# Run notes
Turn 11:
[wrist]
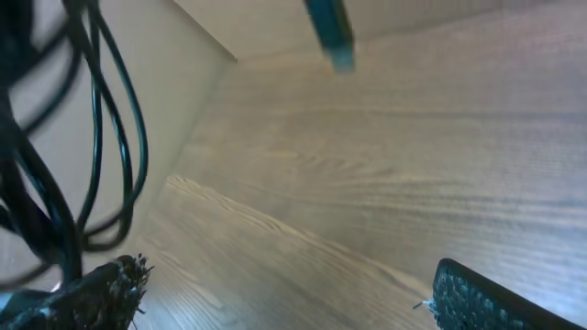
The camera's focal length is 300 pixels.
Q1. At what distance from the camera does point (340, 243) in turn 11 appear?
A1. Approximately 40.2 cm

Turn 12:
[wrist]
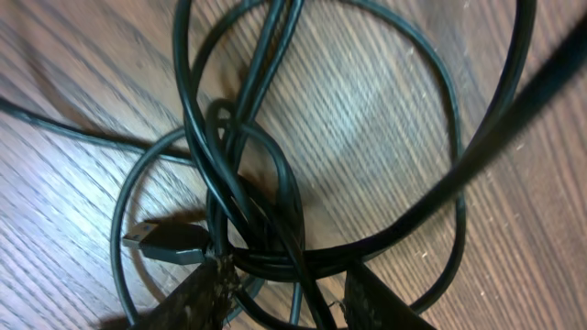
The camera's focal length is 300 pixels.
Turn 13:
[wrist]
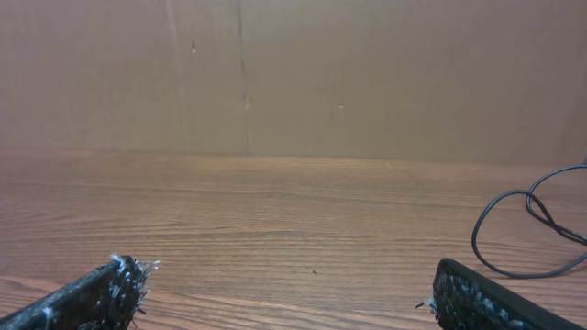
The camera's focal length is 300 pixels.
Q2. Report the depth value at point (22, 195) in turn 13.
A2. Approximately 51.8 cm

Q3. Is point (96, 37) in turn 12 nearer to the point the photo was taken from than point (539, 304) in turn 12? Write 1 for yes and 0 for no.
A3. 1

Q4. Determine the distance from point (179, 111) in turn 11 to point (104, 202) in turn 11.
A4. Approximately 31.6 cm

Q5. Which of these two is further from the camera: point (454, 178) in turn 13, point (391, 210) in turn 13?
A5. Point (454, 178) in turn 13

